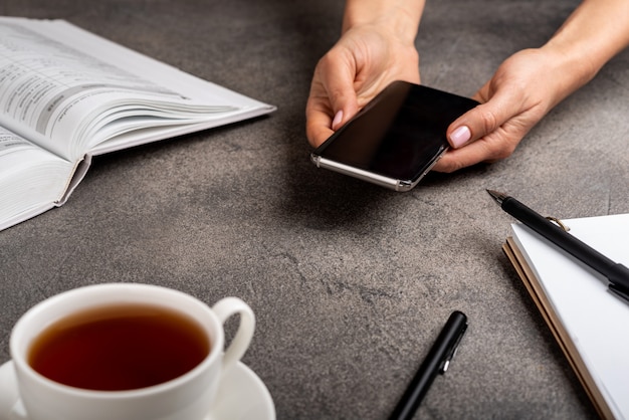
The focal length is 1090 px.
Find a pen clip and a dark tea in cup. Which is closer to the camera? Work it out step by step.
Pen clip: pixel (452, 351), depth ≈ 60.0 cm
Dark tea in cup: pixel (119, 347), depth ≈ 51.6 cm
Compare the depths: 51.6 < 60.0
Closer to the camera: dark tea in cup
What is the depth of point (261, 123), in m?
0.827
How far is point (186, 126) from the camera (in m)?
0.775
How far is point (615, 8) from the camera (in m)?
0.830
